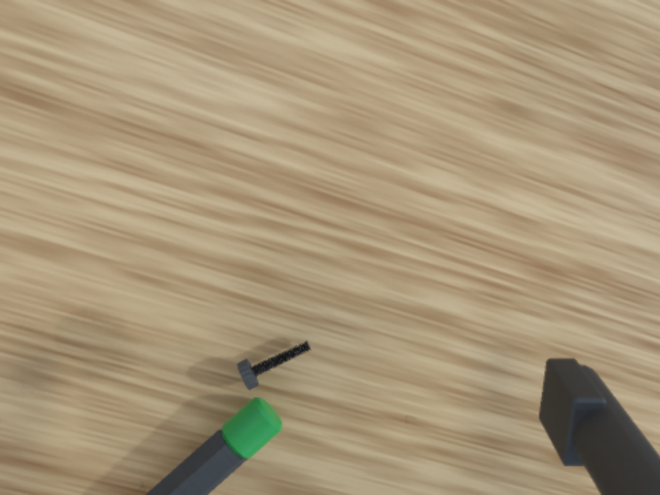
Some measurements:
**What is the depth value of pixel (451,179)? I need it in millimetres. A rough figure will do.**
approx. 162 mm

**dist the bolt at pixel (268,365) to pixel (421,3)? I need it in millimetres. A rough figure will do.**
approx. 96 mm

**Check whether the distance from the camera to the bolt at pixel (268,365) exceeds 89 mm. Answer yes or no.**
yes

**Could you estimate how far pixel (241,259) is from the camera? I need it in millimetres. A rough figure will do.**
approx. 157 mm

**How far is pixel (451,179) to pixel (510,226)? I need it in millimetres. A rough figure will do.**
approx. 20 mm

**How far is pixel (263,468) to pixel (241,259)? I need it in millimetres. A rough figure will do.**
approx. 54 mm

